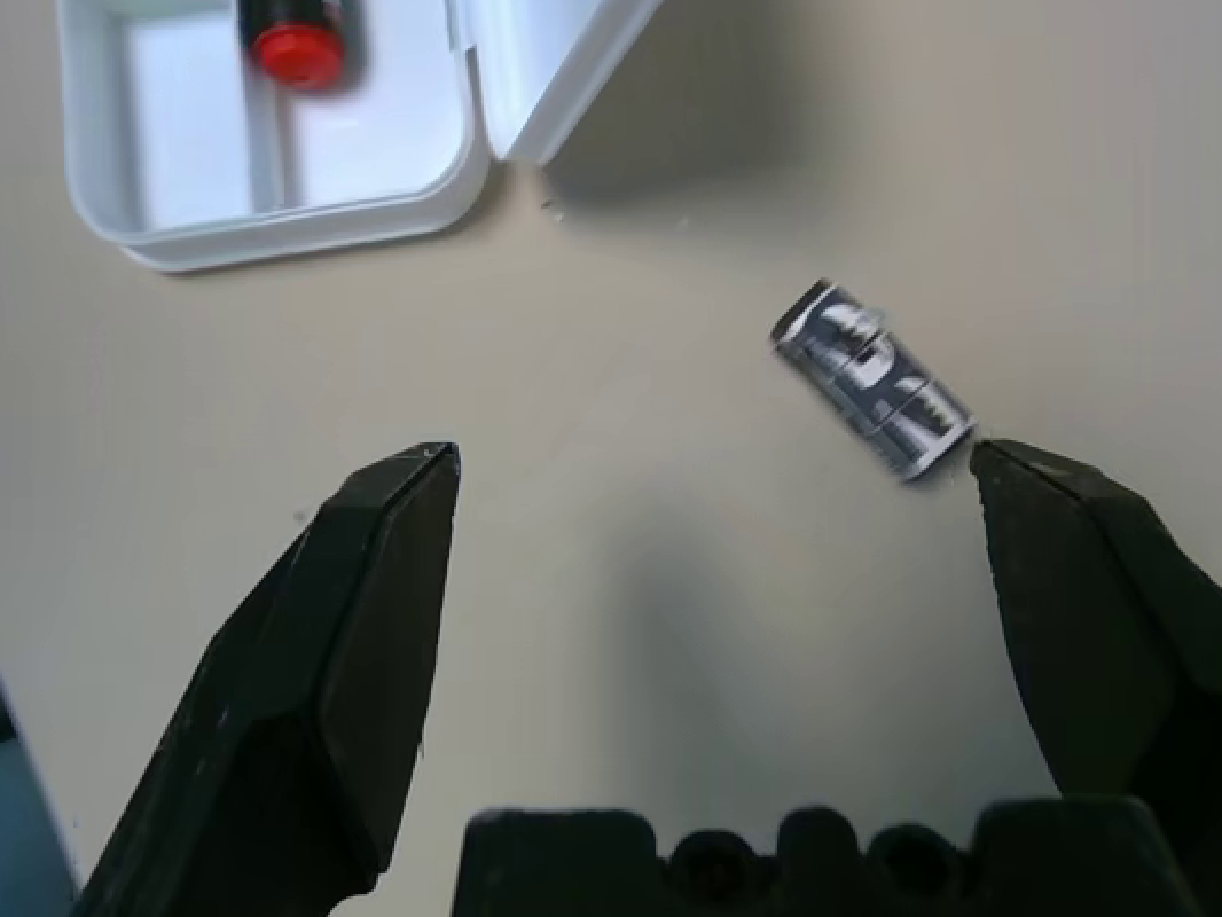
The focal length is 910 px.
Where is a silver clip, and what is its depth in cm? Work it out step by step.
Position in the image: (872, 377)
Edges: (799, 302), (945, 457)
Apparent size = sqrt((945 - 799)^2 + (457 - 302)^2) = 213 px
Actual size ≈ 4.3 cm
Depth = focal length * actual size / apparent size = 910 * 4.3 / 213 = 18.4 cm
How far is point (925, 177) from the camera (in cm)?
19.7
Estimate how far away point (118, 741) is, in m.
0.188
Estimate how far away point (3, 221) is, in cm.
20.4
